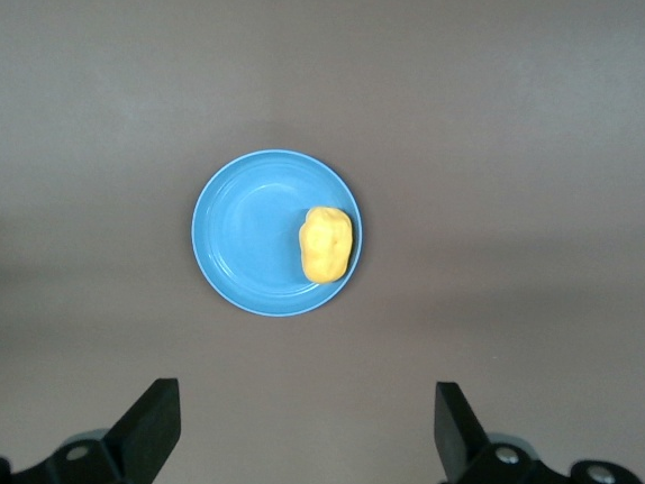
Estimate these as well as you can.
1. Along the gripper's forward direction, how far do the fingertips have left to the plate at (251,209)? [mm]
370 mm.
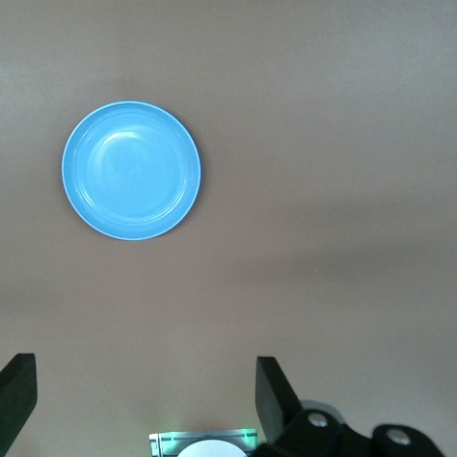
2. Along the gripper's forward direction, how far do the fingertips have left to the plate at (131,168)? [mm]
403 mm.
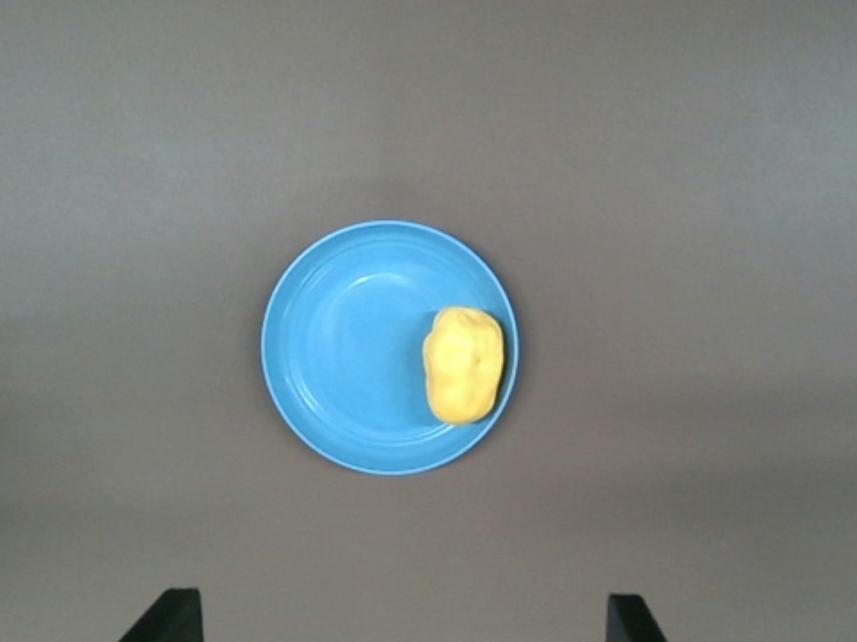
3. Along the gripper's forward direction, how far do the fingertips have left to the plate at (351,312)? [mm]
395 mm.
